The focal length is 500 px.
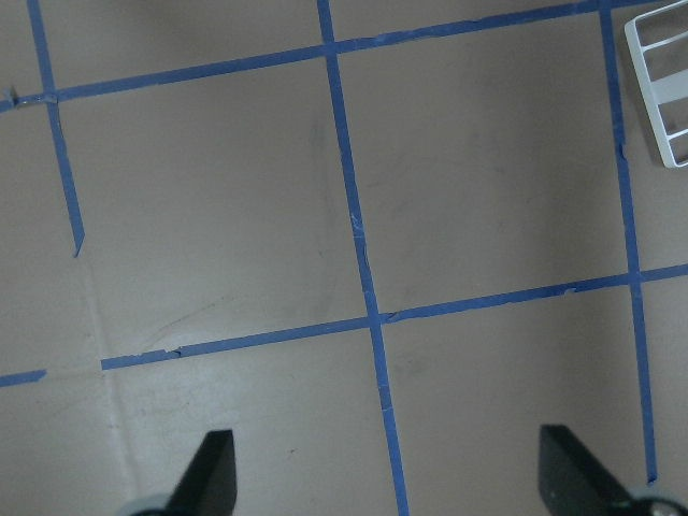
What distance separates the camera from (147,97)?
428 mm

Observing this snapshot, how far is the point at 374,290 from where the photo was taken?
0.448m

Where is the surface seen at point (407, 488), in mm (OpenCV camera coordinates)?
(54, 221, 469)

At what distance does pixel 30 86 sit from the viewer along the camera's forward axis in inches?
16.74

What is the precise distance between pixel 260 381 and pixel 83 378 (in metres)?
0.162

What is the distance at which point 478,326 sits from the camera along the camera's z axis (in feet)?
1.486

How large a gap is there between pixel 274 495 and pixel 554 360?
289mm

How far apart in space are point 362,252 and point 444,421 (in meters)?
0.176

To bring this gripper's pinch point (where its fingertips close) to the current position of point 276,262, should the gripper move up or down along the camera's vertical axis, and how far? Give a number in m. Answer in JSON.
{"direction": "up", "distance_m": 0.053}

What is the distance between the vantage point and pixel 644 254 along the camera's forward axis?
1.469ft

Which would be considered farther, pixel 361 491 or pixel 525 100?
pixel 361 491

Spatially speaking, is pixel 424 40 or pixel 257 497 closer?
pixel 424 40

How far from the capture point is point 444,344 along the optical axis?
45.4cm

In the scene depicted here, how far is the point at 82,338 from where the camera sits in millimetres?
449

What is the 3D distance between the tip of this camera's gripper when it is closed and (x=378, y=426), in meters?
0.318

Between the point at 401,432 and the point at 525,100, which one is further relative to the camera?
the point at 401,432

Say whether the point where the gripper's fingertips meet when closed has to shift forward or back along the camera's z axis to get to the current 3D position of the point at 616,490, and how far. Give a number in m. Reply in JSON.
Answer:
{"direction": "back", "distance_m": 0.049}

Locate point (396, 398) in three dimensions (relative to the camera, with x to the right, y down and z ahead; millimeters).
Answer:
(42, 133, 459)

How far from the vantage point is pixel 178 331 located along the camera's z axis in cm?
45.0

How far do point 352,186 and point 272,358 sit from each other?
6.76 inches

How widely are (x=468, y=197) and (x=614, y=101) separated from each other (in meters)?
0.151

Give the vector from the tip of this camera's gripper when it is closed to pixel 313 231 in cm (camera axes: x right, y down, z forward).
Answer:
(-4.4, -8.1, 28.2)

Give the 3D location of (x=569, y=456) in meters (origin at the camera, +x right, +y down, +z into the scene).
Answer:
(0.055, 0.051, 0.125)

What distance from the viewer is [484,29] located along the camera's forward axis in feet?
1.395

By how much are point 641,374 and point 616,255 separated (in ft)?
0.379
